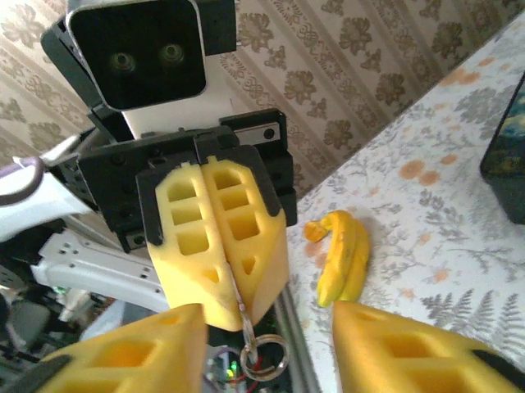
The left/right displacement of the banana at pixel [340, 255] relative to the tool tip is 9.9cm right.
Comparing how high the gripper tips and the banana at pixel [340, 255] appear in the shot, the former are lower.
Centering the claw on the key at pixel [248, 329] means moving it 0.7cm left and 1.1cm down.
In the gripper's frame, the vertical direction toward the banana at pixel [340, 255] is down.
